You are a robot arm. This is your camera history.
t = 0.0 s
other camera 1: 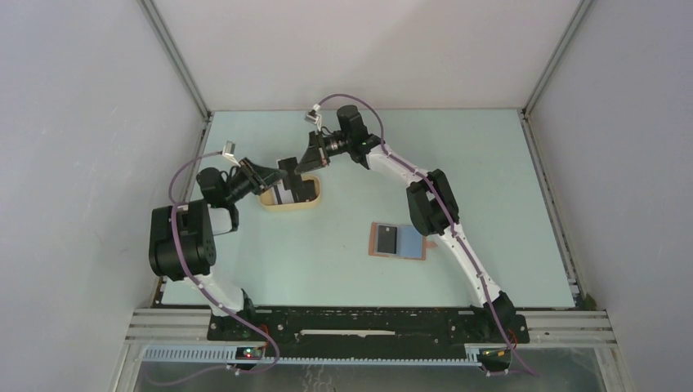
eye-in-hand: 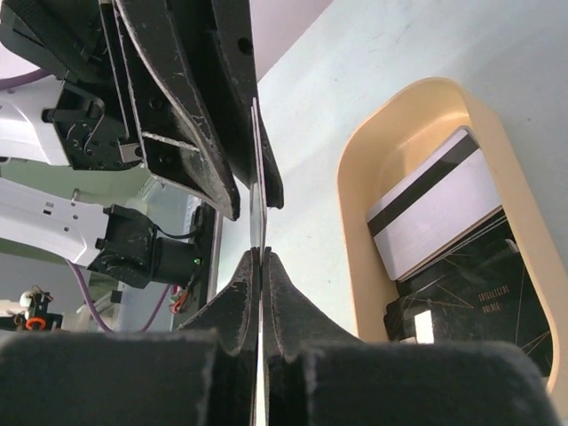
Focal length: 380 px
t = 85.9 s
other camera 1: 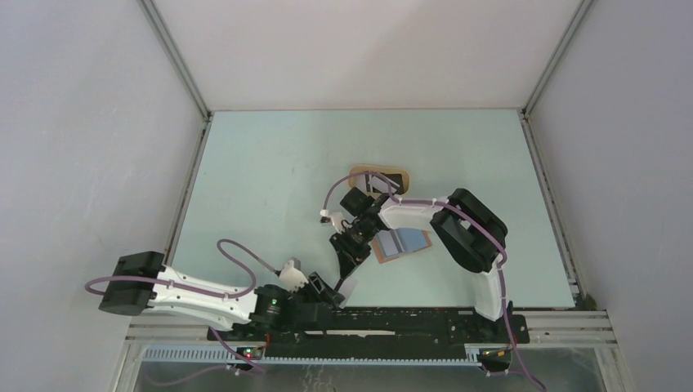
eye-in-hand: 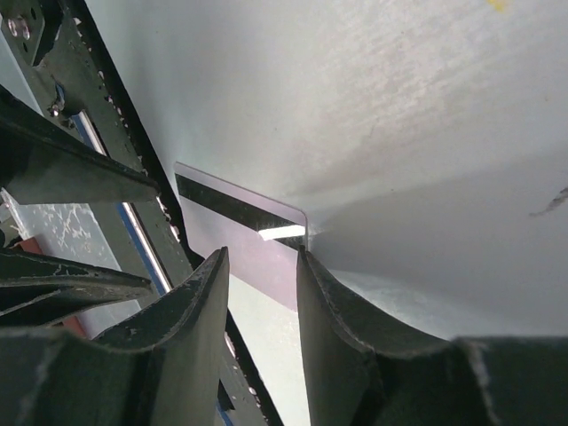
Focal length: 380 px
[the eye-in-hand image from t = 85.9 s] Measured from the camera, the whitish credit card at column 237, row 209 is 6.7 inches away.
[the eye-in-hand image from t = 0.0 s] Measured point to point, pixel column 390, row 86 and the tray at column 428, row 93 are 3.3 inches apart.
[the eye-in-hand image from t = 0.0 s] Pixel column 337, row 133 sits 14.3 inches from the camera.
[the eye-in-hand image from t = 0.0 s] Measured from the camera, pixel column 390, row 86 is 12.6 inches away.
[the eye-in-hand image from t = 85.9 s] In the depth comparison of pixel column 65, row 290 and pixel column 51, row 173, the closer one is pixel column 65, row 290.
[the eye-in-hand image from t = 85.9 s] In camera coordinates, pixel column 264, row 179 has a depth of 5.9 inches.
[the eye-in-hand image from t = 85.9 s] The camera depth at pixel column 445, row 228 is 4.2 inches.
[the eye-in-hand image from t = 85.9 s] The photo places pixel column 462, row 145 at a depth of 3.7 inches.
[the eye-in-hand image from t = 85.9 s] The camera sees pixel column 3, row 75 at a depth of 12.5 inches.
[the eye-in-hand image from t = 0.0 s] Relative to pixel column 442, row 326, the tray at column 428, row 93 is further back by 1.4 inches.
